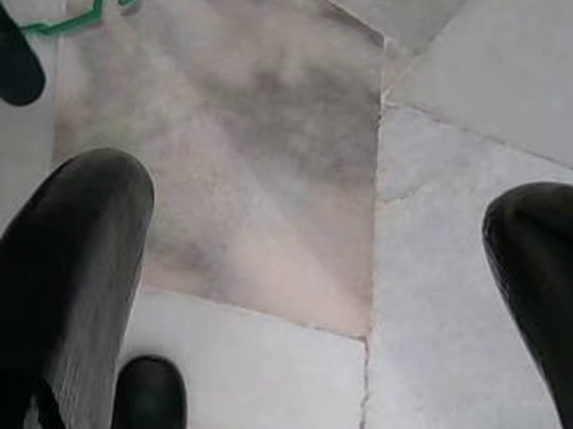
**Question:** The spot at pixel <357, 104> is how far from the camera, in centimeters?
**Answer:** around 68.2 cm

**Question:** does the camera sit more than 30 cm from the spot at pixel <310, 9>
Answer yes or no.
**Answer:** yes

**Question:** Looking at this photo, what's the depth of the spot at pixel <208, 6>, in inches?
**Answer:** around 26.5 in

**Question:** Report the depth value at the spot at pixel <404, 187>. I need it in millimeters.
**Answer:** around 679 mm

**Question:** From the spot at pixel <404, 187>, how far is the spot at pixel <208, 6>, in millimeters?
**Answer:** around 255 mm

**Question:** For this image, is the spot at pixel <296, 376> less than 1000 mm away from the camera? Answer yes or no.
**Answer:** yes

